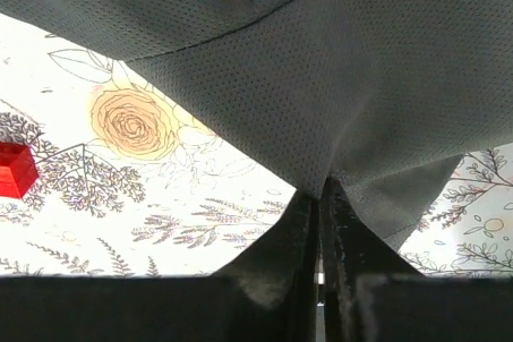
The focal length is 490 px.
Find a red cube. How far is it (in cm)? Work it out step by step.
Position in the image: (3, 164)
Opposite edges: (7, 143), (7, 196)
Size in pixels = 196 - 143 = 53 px
Physical size ≈ 2.4 cm
Distance from the camera = focal length * physical size / size in pixels = 490 * 2.4 / 53 = 22.2 cm
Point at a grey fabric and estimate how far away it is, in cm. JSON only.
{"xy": [384, 3], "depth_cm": 15.7}
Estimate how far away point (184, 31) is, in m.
0.148
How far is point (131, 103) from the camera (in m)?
0.208
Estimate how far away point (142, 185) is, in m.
0.234
